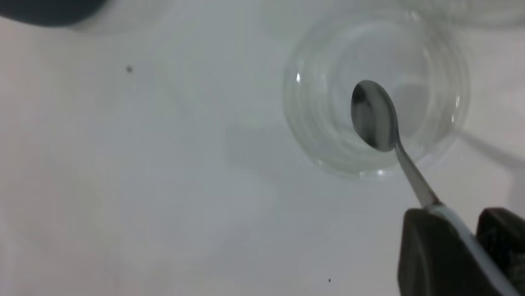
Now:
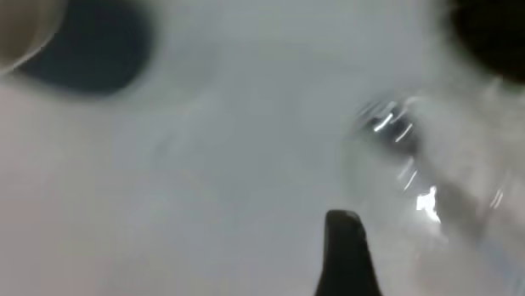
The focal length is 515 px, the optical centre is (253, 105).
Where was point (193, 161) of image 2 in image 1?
[153, 102]
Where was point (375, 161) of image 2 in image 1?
[324, 94]
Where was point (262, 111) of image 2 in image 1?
[214, 47]
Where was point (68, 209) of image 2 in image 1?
[50, 154]
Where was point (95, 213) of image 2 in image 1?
[73, 157]
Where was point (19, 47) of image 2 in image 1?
out of view
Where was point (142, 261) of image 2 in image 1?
[114, 203]
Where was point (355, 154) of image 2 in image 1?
[304, 87]
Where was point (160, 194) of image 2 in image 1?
[126, 137]
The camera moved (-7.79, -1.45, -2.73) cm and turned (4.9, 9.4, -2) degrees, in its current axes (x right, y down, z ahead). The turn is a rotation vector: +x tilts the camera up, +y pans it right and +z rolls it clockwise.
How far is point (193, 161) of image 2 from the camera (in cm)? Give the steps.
In image 1: (153, 102)
Lens distortion: small
Without the rotation = (153, 102) rotated by (-4.9, -9.4, 2) degrees = (60, 142)
Shift in x = 60 - 193 = -133 px
Pixels from centre = 60 - 253 = -193 px
Depth = (focal length * move right - pixels from centre * move ahead) / shift = (515 * (-7.79) - (-193) * (-2.73)) / (-133) = (-4011.85 - 526.89) / (-133) = -4538.74 / (-133) = 34.1 cm
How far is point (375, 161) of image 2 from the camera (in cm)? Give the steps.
In image 1: (324, 94)
Lens distortion: small
Without the rotation = (324, 94) rotated by (-4.9, -9.4, 2) degrees = (239, 139)
Shift in x = 239 - 375 = -136 px
Pixels from centre = 239 - 253 = -14 px
Depth = (focal length * move right - pixels from centre * move ahead) / shift = (515 * (-7.79) - (-14) * (-2.73)) / (-136) = (-4011.85 - 38.22) / (-136) = -4050.07 / (-136) = 29.8 cm
